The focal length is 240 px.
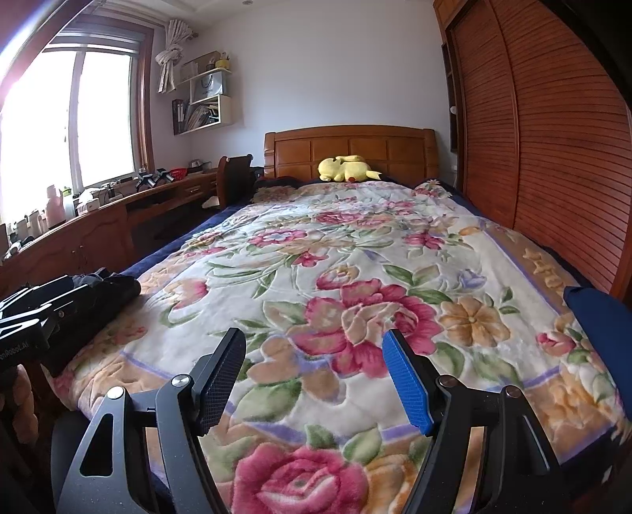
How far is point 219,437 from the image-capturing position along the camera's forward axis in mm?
157

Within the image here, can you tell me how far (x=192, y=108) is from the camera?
2.649 meters

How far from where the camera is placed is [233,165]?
1.807 metres
